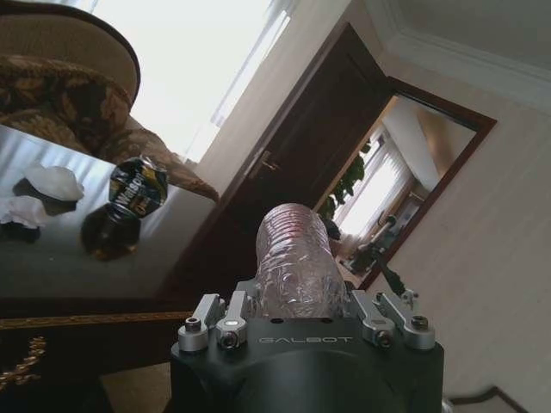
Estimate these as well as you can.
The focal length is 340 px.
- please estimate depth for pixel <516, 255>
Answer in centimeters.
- around 200.4 cm
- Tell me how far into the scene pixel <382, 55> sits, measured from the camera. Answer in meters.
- around 2.793 m
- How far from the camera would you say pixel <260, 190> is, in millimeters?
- around 2546 mm
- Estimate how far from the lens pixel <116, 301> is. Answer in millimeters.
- around 398 mm
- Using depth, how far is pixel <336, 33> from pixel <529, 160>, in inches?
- around 57.6 in
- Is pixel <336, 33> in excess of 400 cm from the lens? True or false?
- false
